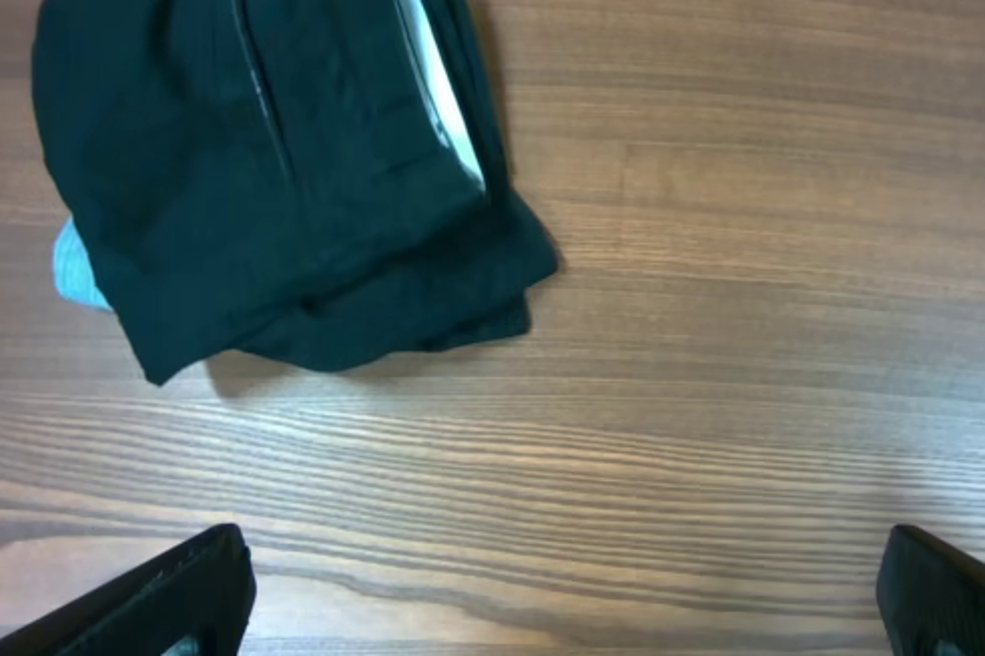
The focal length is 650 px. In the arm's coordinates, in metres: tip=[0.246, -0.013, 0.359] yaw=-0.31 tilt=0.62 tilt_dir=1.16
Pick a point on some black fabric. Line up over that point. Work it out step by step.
Black fabric: pixel (299, 239)
Going straight down, the gripper lands at: (529, 461)
Gap right in the image ~ -0.145 m
Gap up in the image ~ 0.135 m
Image right, in the arm's axes = (cos(yaw), sin(yaw)) = (cos(-0.31), sin(-0.31)) = (0.952, -0.305)
Image up, in the arm's axes = (-sin(yaw), cos(yaw)) = (0.305, 0.952)
Move = gap right * image right + gap up * image up = -0.145 * (0.952, -0.305) + 0.135 * (0.305, 0.952) = (-0.097, 0.173) m
New position = tip + move = (0.246, -0.013) + (-0.097, 0.173) = (0.149, 0.160) m
Distance to move = sqrt((-0.097)**2 + 0.173**2) = 0.198 m
Lined up to begin with (within 0.02 m)? 0.198 >= 0.02, so no
